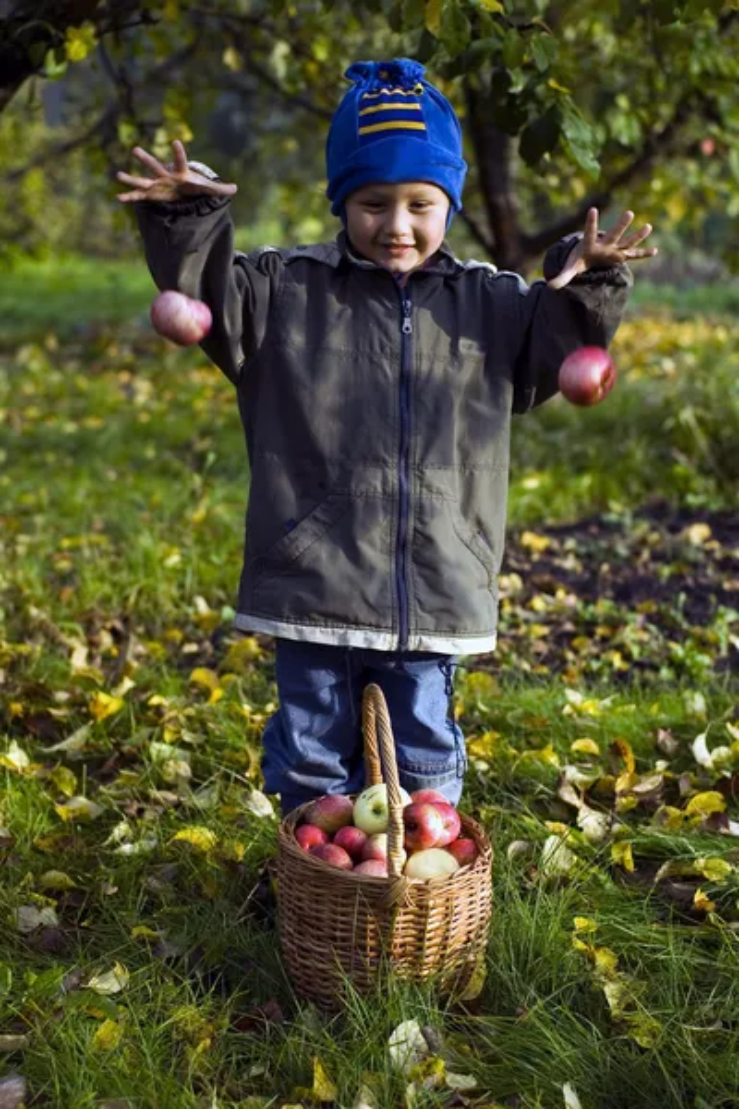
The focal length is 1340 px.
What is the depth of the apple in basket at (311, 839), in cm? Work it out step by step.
Edge pixels: (295, 837), (327, 837)
Real size ≈ 6.2 cm
Size in pixels = 327 - 295 = 32 px
Distance = focal length * real size / size in pixels = 1340 * 6.2 / 32 = 259.6 cm
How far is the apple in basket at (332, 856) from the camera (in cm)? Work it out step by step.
Edge pixels: (313, 848), (352, 869)
Real size ≈ 8.1 cm
Size in pixels = sqrt((352 - 313)^2 + (869 - 848)^2) = 44 px
Distance = focal length * real size / size in pixels = 1340 * 8.1 / 44 = 246.7 cm
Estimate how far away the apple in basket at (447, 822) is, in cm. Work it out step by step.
Edge pixels: (433, 801), (449, 845)
Real size ≈ 8.9 cm
Size in pixels = sqrt((449 - 433)^2 + (845 - 801)^2) = 47 px
Distance = focal length * real size / size in pixels = 1340 * 8.9 / 47 = 253.7 cm
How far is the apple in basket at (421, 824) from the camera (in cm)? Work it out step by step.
Edge pixels: (423, 802), (423, 849)
Real size ≈ 8.7 cm
Size in pixels = 849 - 802 = 47 px
Distance = focal length * real size / size in pixels = 1340 * 8.7 / 47 = 248.0 cm
